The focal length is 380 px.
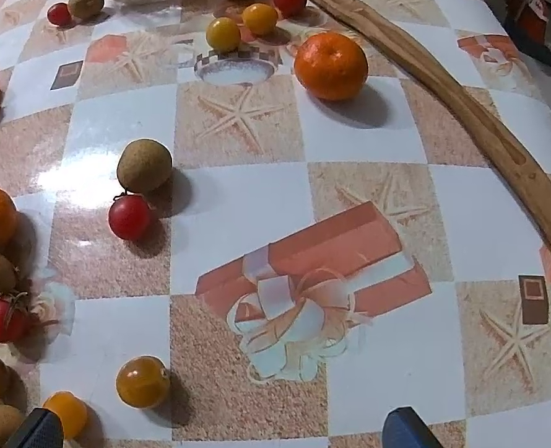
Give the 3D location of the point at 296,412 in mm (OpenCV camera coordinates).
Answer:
(10, 75, 141)

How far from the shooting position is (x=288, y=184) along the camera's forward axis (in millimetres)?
183

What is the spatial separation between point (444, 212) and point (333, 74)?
8.7 cm

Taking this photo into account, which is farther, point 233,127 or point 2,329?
point 233,127

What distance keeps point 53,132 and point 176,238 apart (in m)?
0.111

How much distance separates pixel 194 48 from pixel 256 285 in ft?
0.523

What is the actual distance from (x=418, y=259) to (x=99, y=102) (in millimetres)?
196

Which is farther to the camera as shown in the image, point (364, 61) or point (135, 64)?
point (135, 64)

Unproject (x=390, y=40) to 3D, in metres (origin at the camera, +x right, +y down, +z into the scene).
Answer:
(0.075, -0.118, 0.215)

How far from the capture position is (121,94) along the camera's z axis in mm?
208

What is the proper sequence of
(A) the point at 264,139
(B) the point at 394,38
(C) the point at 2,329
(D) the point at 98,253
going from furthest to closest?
(B) the point at 394,38 → (A) the point at 264,139 → (D) the point at 98,253 → (C) the point at 2,329

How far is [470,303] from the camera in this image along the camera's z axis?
0.162 m

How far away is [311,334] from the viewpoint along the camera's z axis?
154mm

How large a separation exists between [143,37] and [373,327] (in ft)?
0.751

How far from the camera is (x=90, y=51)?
0.228m

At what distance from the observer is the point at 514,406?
142 millimetres

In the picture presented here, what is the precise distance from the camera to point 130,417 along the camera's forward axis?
13.7 cm

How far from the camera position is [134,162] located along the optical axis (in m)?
0.162

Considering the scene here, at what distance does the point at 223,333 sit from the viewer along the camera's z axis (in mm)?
154

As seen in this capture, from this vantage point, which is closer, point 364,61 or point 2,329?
point 2,329

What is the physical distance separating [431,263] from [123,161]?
0.149 meters

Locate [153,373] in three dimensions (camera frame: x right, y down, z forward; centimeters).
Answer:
(-4.6, 5.6, 13.0)

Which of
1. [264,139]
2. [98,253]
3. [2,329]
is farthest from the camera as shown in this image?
[264,139]
